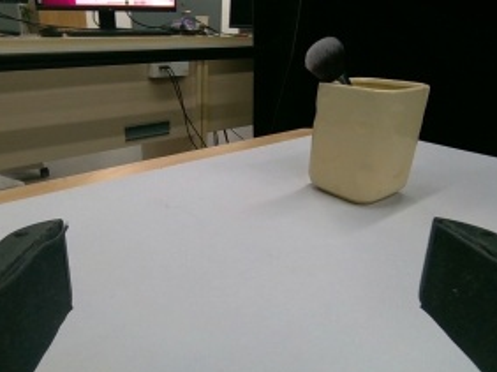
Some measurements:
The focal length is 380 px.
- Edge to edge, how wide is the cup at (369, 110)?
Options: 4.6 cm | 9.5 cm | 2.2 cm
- 9.5 cm
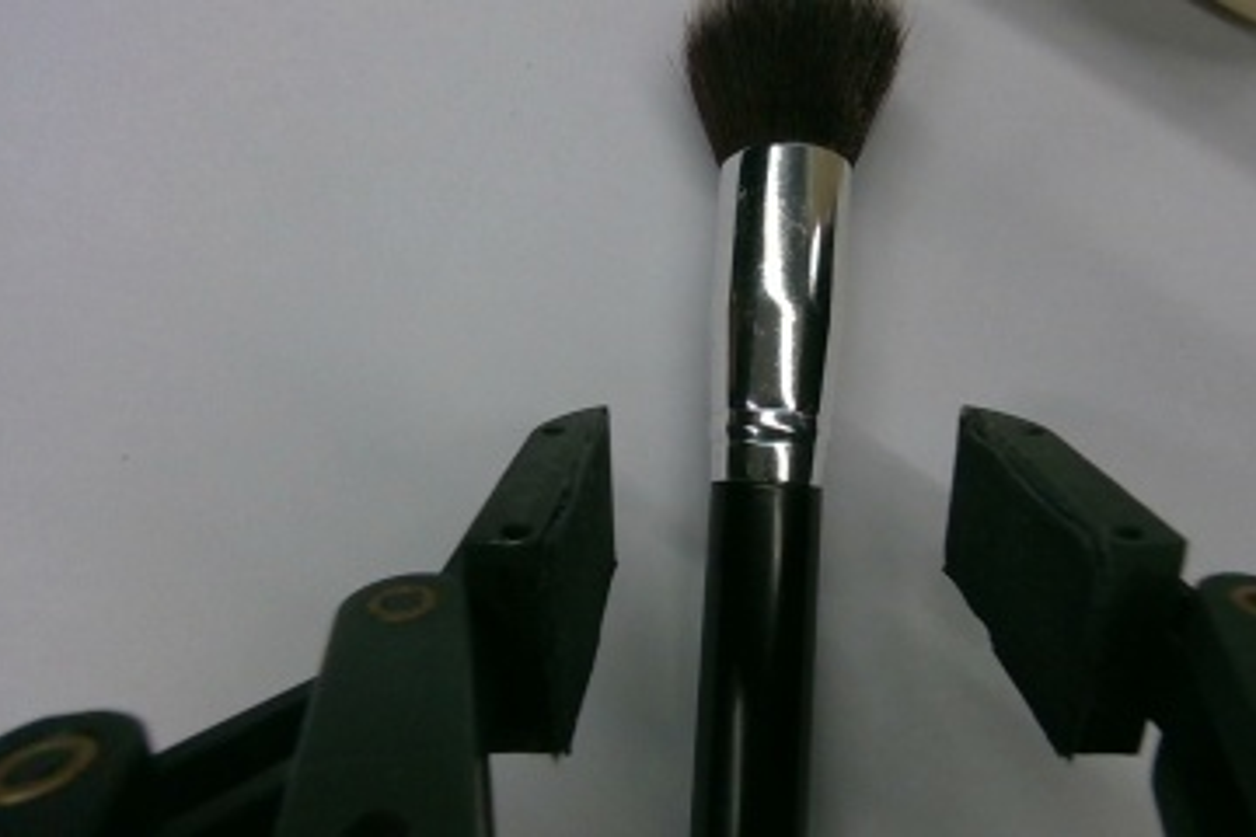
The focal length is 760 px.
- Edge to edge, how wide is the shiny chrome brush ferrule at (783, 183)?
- 1.8 cm.
